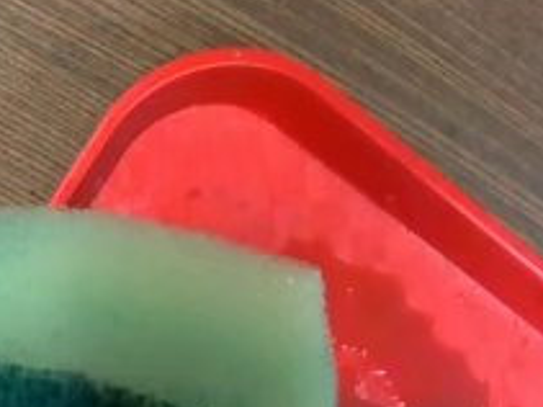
1. The point at [461, 261] or the point at [173, 106]: which one is farther away from the camera?
A) the point at [173, 106]
B) the point at [461, 261]
B
2. Not the pixel distance, the real one: how far is the point at [276, 14] from the point at [407, 385]?
A) 127 mm
B) 181 mm
A
3. Depth estimate for the point at [407, 385], please.
A) 289 mm
B) 143 mm
C) 71 mm
D) 35 mm
A
4. In this picture, how far from the camera is the point at [325, 135]?
A) 120 mm
B) 262 mm
B
